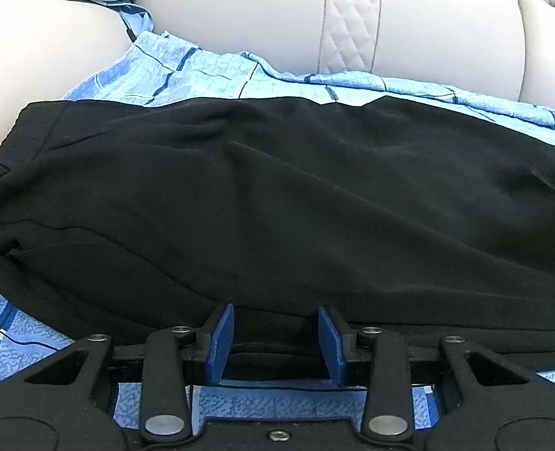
<question>Out of the spot at pixel (x=51, y=35) and the spot at pixel (x=24, y=402), which is closer in?</question>
<answer>the spot at pixel (x=24, y=402)</answer>
<question>Please determine how far apart the spot at pixel (x=88, y=59) and the spot at pixel (x=482, y=51) are.</question>
<answer>57.5 cm</answer>
<question>Say whether the spot at pixel (x=530, y=33) is located less than 30 cm from the camera that shot this. True or false?</question>
<answer>false</answer>
<question>farther from camera: the spot at pixel (x=482, y=51) or the spot at pixel (x=88, y=59)?</question>
<answer>the spot at pixel (x=482, y=51)</answer>
